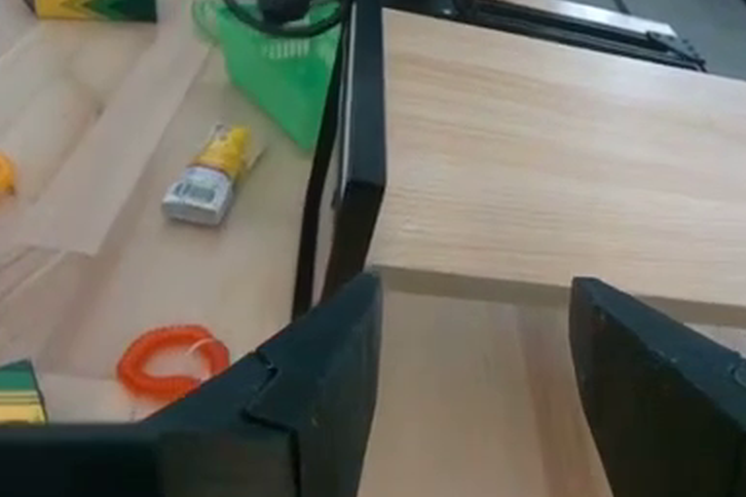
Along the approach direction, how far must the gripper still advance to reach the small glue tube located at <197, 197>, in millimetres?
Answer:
~261 mm
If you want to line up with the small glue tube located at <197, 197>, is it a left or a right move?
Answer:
Left
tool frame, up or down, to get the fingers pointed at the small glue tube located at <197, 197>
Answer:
Down
